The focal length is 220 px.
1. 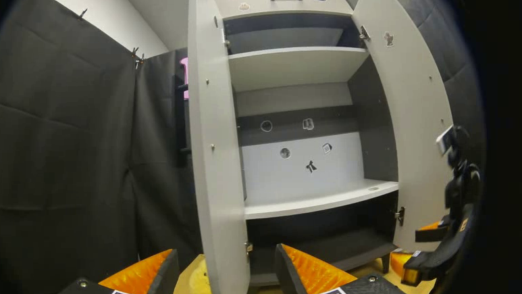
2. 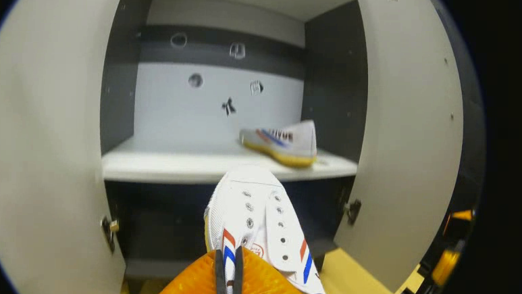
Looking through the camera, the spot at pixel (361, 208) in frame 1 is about 68 centimetres away.
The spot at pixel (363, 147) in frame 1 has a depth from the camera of 72 centimetres.
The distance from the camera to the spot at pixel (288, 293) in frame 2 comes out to 8 centimetres.
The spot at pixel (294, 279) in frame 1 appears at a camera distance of 10 centimetres.
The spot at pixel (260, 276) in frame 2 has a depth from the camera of 10 centimetres.
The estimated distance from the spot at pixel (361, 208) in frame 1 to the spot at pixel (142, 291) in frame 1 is 76 centimetres.
